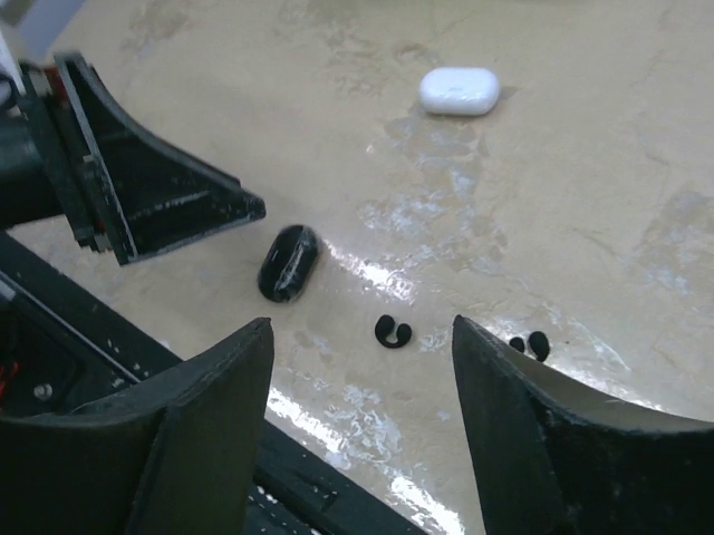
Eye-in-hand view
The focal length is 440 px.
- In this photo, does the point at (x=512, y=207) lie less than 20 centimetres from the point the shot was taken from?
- No.
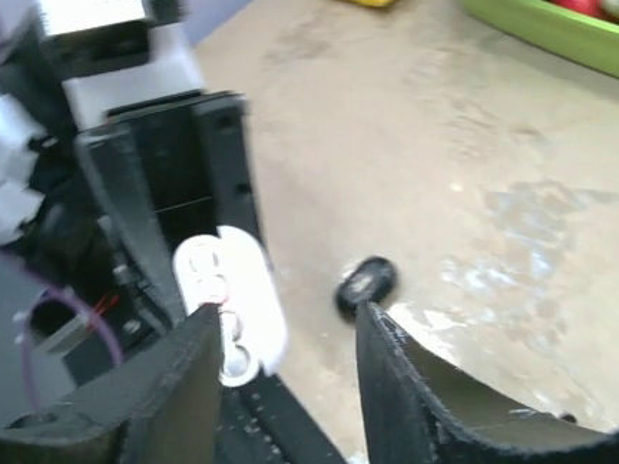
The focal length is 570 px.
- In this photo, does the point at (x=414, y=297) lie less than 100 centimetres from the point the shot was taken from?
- Yes.
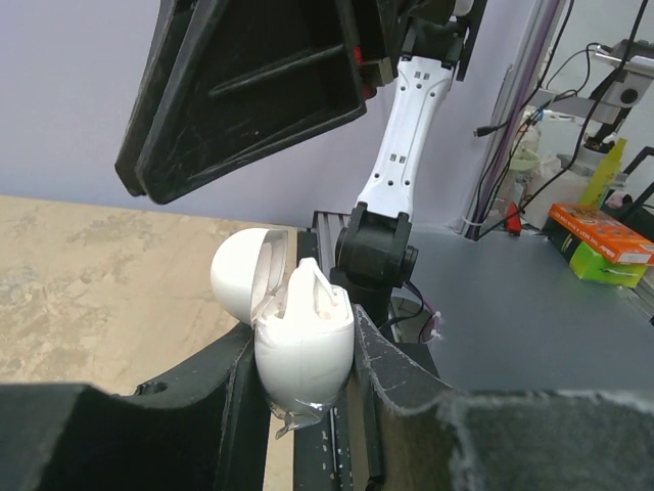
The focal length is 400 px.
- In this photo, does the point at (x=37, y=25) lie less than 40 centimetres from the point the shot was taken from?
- No.
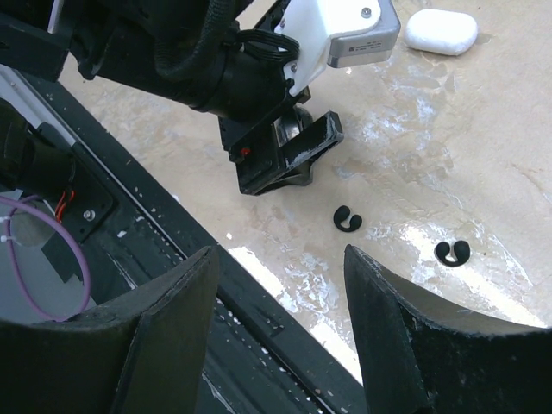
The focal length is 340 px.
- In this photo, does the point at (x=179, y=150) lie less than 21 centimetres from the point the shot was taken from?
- No.
